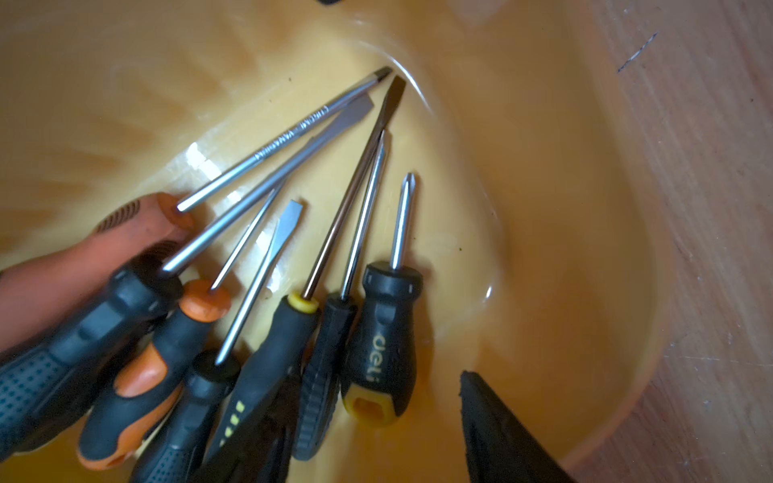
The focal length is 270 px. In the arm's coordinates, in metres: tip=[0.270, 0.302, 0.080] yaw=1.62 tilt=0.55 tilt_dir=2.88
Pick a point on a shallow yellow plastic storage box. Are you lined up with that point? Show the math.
Shallow yellow plastic storage box: at (146, 91)
Going straight down, the gripper lands at: (366, 352)
Error right in the image: about -0.096 m
Error up in the image: about 0.108 m
Image right, in the arm's axes = (cos(yaw), sin(yaw)) = (cos(1.62), sin(1.62)) = (-0.049, 0.999)
Image up, in the arm's axes = (-sin(yaw), cos(yaw)) = (-0.999, -0.049)
Move = error right * image right + error up * image up = -0.096 * (-0.049, 0.999) + 0.108 * (-0.999, -0.049) = (-0.103, -0.101) m
Target = tip + move = (0.270, 0.302) + (-0.103, -0.101) = (0.167, 0.201) m
Length of the move = sqrt((-0.103)^2 + (-0.101)^2) = 0.144 m
Lined up (within 0.02 m)? 0.144 >= 0.02, so no
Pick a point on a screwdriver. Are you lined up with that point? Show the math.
Screwdriver: at (379, 359)
Going straight down, the gripper lands at: (366, 352)
Error right in the image: about 0.007 m
Error up in the image: about -0.003 m
Image right, in the arm's axes = (cos(yaw), sin(yaw)) = (cos(1.62), sin(1.62)) = (-0.049, 0.999)
Image up, in the arm's axes = (-sin(yaw), cos(yaw)) = (-0.999, -0.049)
Move = error right * image right + error up * image up = 0.007 * (-0.049, 0.999) + (-0.003) * (-0.999, -0.049) = (0.003, 0.007) m
Target = tip + move = (0.270, 0.302) + (0.003, 0.007) = (0.273, 0.309) m
Length of the move = sqrt(0.003^2 + 0.007^2) = 0.008 m
Lined up (within 0.02 m)? 0.008 < 0.02, so yes
